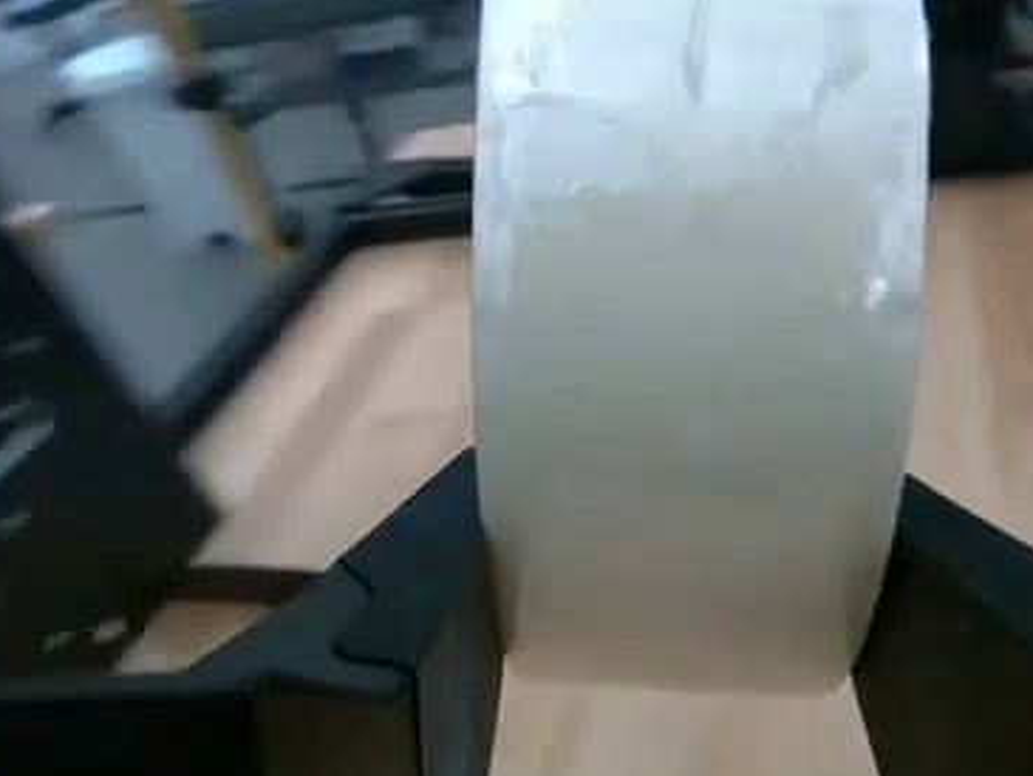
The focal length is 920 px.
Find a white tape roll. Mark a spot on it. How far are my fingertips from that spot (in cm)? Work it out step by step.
Where the fingertips would meet: at (689, 495), depth ≈ 11.0 cm
White tape roll: at (706, 66), depth ≈ 7.7 cm
Forward = object depth - fingertip depth = 7.7 - 11.0 = -3.3 cm
Right of the fingertips ≈ -0.2 cm
Down from the fingertips ≈ -4.2 cm
Straight-line distance = √(forward² + right² + down²) = √((-3.3)² + (-0.2)² + (-4.2)²) = 5.3 cm
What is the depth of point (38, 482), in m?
0.28
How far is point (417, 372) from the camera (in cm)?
45.4
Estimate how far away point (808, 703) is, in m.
0.26
